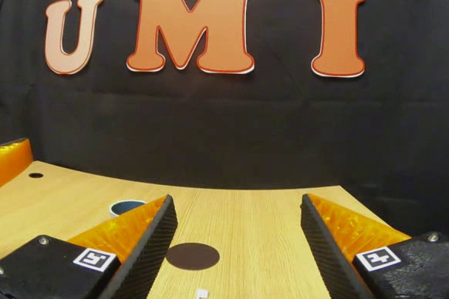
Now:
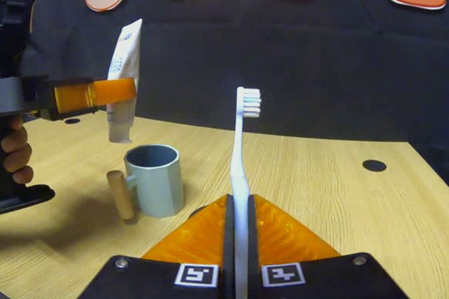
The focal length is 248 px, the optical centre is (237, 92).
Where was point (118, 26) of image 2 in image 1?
[78, 90]
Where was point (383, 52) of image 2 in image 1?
[310, 117]
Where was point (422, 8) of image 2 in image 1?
[343, 77]
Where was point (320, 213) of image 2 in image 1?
[270, 245]
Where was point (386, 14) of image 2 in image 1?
[312, 85]
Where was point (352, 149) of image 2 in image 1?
[291, 196]
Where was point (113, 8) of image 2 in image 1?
[74, 73]
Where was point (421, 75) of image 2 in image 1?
[345, 132]
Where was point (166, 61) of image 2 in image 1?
[124, 126]
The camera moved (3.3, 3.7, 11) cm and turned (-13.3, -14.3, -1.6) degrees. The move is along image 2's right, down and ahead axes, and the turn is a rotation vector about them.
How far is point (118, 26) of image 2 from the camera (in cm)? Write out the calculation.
Match in image 1: (78, 90)
Lens distortion: too large to triangulate
Depth ≈ 67.8 cm
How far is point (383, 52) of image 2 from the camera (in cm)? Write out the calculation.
Match in image 1: (310, 117)
Lens distortion: too large to triangulate
Depth ≈ 45.8 cm
